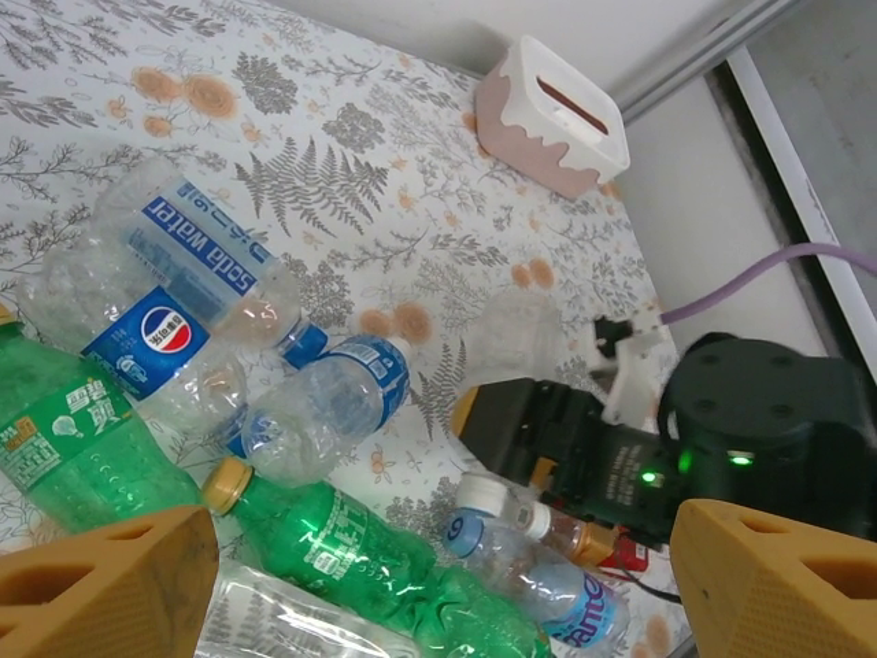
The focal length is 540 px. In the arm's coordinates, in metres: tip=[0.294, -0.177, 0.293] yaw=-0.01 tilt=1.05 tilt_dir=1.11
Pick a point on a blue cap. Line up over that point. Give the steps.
Blue cap: pixel (463, 531)
Where the gripper would land: (139, 573)
Gap right in the image: about 0.214 m
Gap up in the image: about 0.032 m
Image right, in the arm's axes = (cos(yaw), sin(yaw)) = (cos(-0.01), sin(-0.01)) = (1.000, -0.010)
Image up, in the arm's axes = (-sin(yaw), cos(yaw)) = (0.010, 1.000)
Move = gap right * image right + gap up * image up = 0.214 * (1.000, -0.010) + 0.032 * (0.010, 1.000) = (0.214, 0.030) m
New position = tip + move = (0.294, -0.177) + (0.214, 0.030) = (0.508, -0.147) m
Length of the move = sqrt(0.214^2 + 0.030^2) = 0.216 m
Already lined up (within 0.02 m)? 0.216 >= 0.02, so no
